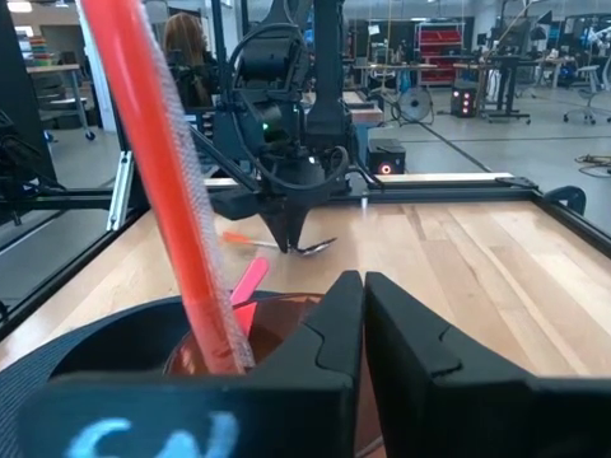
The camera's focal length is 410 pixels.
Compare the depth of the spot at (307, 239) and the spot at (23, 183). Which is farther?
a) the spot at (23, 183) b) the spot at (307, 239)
a
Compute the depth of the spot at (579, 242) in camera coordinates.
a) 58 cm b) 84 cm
a
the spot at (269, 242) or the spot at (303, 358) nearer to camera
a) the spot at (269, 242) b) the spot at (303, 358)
b
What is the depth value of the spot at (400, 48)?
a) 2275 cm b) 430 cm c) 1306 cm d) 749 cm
b
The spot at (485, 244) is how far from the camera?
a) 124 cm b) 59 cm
b
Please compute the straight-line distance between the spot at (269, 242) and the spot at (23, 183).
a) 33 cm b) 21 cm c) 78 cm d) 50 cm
d
